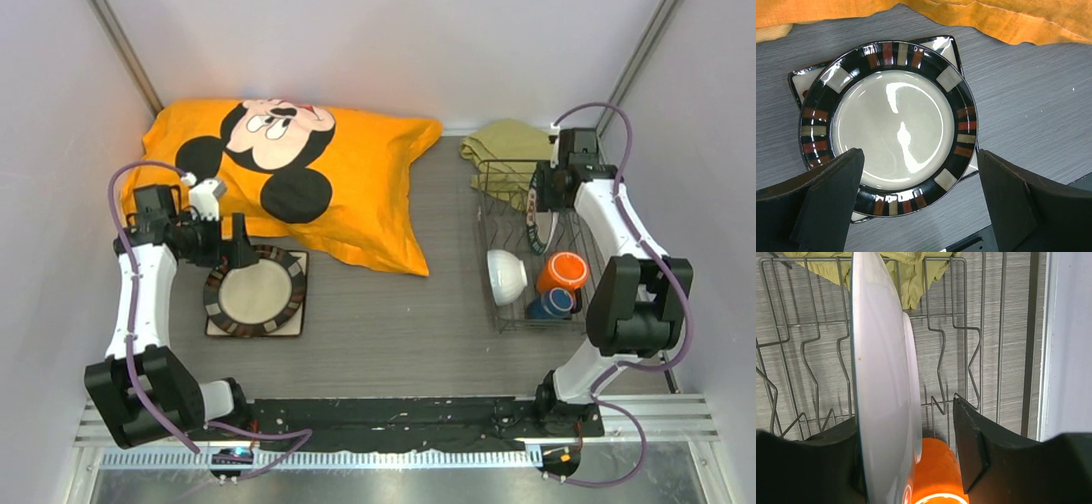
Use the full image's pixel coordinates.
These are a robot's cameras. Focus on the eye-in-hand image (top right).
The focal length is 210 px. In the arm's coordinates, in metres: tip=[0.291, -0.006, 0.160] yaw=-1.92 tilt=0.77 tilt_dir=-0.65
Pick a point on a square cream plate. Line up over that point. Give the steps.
Square cream plate: pixel (949, 48)
Spot straight below the gripper: (893, 127)
Gap right in the picture ≈ 0.076 m
Gap up in the picture ≈ 0.103 m
Picture right, in the arm's axes = (cos(yaw), sin(yaw)) = (cos(-1.92), sin(-1.92)) = (-0.342, -0.940)
Picture up, in the arm's axes = (-sin(yaw), cos(yaw)) = (0.940, -0.342)
Move = gap right × picture right + gap up × picture up = 0.076 × (-0.342, -0.940) + 0.103 × (0.940, -0.342) = (0.071, -0.107) m
New position = tip + move = (0.291, -0.006) + (0.071, -0.107) = (0.362, -0.113) m
Distance to move = √(0.071² + (-0.107)²) = 0.128 m
Lined up already (within 0.02 m)? 0.128 ≥ 0.02, so no
